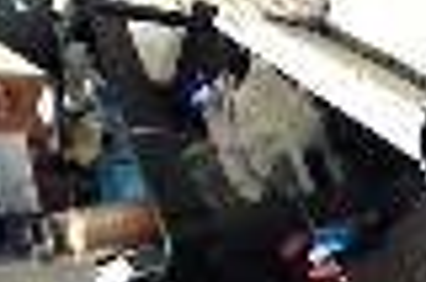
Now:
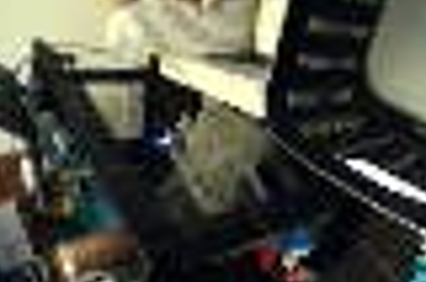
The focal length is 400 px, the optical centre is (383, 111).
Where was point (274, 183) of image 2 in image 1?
[322, 176]
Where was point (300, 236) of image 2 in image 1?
[336, 232]
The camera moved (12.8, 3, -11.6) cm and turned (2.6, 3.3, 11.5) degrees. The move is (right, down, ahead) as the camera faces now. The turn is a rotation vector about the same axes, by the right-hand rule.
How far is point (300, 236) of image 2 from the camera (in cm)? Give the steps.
Match in image 1: (336, 232)
Lens distortion: too large to triangulate
Estimated depth: about 114.3 cm
